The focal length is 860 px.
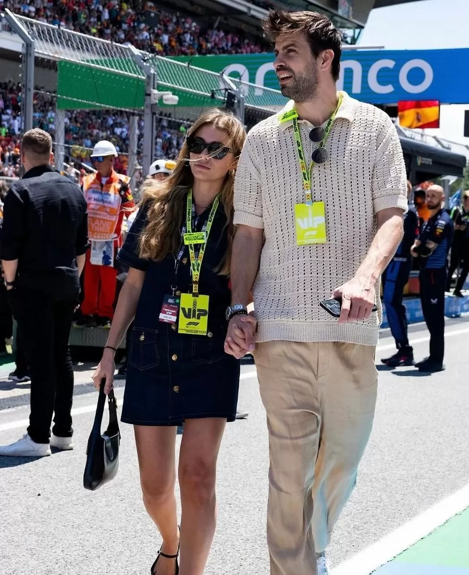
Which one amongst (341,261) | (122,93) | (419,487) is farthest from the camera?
(122,93)

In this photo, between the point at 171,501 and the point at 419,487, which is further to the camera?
the point at 419,487

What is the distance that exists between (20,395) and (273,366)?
4.80 meters

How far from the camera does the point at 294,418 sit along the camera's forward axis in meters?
2.89

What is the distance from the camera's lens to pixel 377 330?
296 cm

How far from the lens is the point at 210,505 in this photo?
313cm

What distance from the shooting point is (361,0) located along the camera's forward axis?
179 feet

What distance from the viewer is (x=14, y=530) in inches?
161

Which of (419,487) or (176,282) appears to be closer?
(176,282)

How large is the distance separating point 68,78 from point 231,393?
6.83 metres

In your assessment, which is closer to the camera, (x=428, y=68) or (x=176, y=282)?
(x=176, y=282)

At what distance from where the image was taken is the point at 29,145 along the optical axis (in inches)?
224

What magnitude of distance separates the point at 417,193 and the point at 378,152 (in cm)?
1198

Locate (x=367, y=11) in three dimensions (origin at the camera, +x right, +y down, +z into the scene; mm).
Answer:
(8573, -17817, 55094)

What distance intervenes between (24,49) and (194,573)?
6635 mm

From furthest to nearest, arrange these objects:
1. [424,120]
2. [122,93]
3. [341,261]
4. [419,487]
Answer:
1. [424,120]
2. [122,93]
3. [419,487]
4. [341,261]

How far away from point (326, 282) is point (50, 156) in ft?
11.3

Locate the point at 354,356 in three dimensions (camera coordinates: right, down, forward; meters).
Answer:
(0.41, 0.23, 2.91)

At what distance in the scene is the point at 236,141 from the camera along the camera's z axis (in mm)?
3377

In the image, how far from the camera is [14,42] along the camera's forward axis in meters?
28.3

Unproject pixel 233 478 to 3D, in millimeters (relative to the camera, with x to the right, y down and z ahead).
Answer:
(-6, 1125, 5023)

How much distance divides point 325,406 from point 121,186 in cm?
622

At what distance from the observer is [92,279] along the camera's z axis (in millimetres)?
9094
